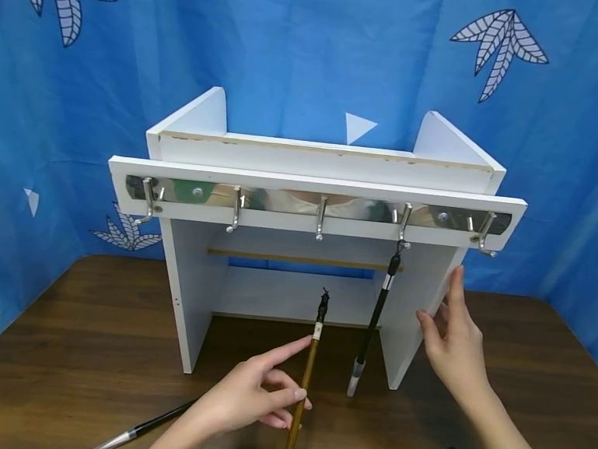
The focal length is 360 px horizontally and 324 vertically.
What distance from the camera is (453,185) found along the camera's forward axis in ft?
1.070

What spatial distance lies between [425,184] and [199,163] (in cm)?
20.6

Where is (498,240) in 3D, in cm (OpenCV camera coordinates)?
(19.7, 1.7, 34.6)

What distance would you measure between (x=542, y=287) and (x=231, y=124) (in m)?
0.748

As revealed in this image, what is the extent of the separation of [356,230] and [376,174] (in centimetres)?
6.3

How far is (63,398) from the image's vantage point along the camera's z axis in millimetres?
491

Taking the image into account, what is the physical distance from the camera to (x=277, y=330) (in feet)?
1.863

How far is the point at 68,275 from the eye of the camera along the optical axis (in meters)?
0.709

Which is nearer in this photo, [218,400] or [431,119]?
[218,400]

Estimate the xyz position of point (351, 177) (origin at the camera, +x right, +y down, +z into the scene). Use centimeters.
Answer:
(4.8, -4.8, 32.5)

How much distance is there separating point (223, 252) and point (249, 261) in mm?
188

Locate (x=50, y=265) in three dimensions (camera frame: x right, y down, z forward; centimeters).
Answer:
(-43.3, 8.1, 63.6)

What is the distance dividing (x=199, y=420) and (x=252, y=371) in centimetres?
6.8

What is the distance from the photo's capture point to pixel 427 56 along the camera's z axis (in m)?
0.518

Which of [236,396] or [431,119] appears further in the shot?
[431,119]

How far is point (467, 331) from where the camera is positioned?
38.5 centimetres

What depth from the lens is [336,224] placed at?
346 millimetres

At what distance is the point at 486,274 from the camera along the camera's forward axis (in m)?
0.735

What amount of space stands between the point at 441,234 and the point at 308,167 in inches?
6.42

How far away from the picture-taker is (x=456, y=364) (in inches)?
15.01
